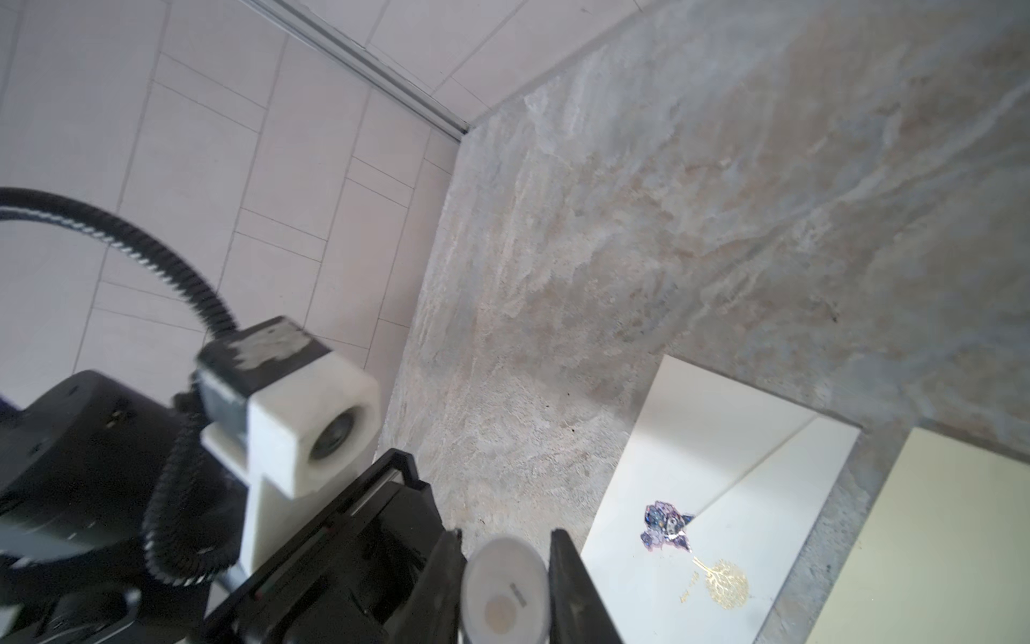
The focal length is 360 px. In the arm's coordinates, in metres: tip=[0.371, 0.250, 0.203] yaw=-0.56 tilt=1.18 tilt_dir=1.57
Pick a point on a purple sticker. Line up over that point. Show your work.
Purple sticker: at (663, 524)
Where the gripper would land: (759, 536)
Gap right in the image ~ -0.056 m
Gap up in the image ~ 0.006 m
Image right, in the arm's axes = (cos(yaw), sin(yaw)) = (cos(-0.56), sin(-0.56)) = (0.847, -0.531)
Image up, in the arm's axes = (-sin(yaw), cos(yaw)) = (0.531, 0.847)
Move = gap right * image right + gap up * image up = -0.056 * (0.847, -0.531) + 0.006 * (0.531, 0.847) = (-0.044, 0.035) m
New position = tip + move = (0.371, 0.250) + (-0.044, 0.035) = (0.327, 0.285) m
Distance to move = sqrt((-0.044)**2 + 0.035**2) = 0.056 m
Lined up to begin with (within 0.02 m)? 0.056 >= 0.02, so no
